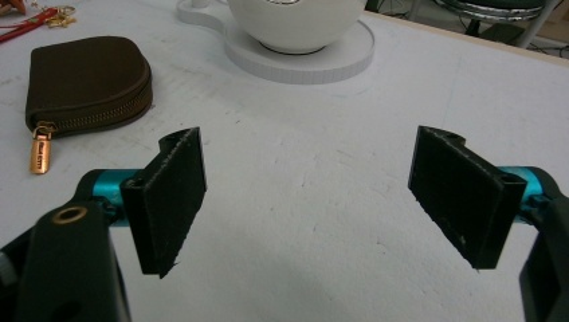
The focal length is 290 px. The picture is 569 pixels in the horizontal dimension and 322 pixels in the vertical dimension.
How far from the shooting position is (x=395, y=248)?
168 millimetres

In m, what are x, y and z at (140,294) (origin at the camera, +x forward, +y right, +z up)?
(0.144, -0.071, -0.066)

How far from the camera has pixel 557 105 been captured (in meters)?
0.277

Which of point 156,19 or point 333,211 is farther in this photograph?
point 156,19

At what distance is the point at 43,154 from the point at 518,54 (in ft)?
1.583

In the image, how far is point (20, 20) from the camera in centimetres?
34.6

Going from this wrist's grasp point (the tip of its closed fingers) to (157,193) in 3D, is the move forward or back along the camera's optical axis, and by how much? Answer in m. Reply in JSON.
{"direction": "back", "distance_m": 0.035}

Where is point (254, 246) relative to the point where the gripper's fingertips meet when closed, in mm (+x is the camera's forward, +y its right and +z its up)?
(53, -26, -40)

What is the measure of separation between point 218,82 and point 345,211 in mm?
171

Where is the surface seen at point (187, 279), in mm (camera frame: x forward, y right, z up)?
(151, -50, -61)

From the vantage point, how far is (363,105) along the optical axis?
260 mm

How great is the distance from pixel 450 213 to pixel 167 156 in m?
0.089

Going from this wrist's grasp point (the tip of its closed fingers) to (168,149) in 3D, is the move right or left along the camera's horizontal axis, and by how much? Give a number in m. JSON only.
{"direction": "left", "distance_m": 0.045}

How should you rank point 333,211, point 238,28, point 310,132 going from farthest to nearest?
1. point 238,28
2. point 310,132
3. point 333,211

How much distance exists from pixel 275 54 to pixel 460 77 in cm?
19.5

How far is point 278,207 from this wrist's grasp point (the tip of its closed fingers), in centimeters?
7.5

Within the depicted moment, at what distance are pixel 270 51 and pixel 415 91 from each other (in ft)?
0.481

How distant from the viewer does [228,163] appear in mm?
206

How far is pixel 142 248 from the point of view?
0.077m

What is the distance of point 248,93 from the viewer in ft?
0.865

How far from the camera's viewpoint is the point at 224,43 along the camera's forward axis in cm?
30.9

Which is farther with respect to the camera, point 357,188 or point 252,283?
point 357,188

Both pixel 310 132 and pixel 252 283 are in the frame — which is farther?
pixel 310 132

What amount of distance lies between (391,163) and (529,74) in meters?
0.232

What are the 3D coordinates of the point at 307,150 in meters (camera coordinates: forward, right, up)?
(0.218, 0.018, 0.008)

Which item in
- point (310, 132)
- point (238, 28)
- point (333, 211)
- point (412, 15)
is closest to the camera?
point (333, 211)

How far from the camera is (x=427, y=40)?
35.5cm
